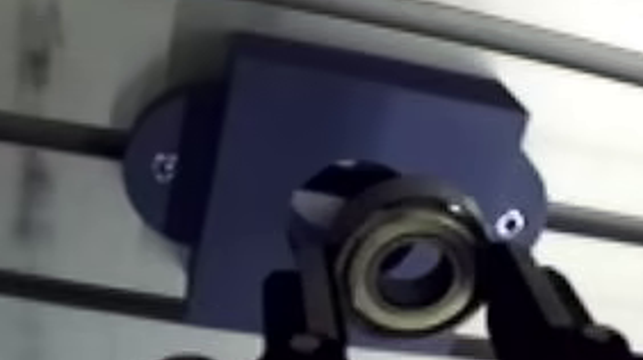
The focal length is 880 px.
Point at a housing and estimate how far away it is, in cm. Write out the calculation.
Position in the image: (347, 144)
Endpoints: (139, 218), (512, 96)
Span in pixels = √((512 − 139)² + (218 − 96)²) = 392 px
Physical span ≈ 10.4 cm
Distance from the camera = focal length × physical span / span in pixels = 880 × 10.4 / 392 = 23.3 cm
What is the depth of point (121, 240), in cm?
24.9
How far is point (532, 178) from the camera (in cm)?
23.8
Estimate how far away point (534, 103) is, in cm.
23.6
